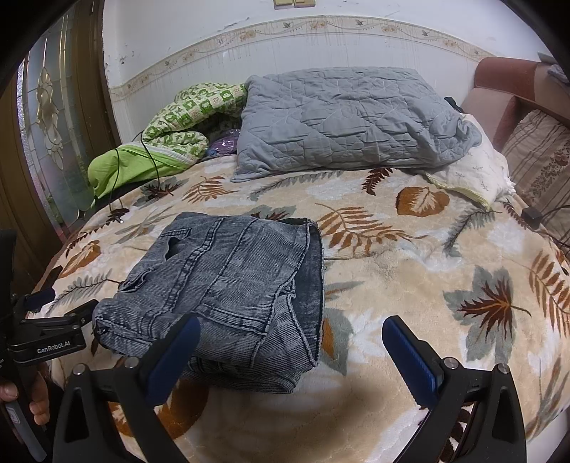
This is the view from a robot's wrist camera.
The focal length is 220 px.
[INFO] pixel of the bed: <410, 270>
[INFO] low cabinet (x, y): No low cabinet in view
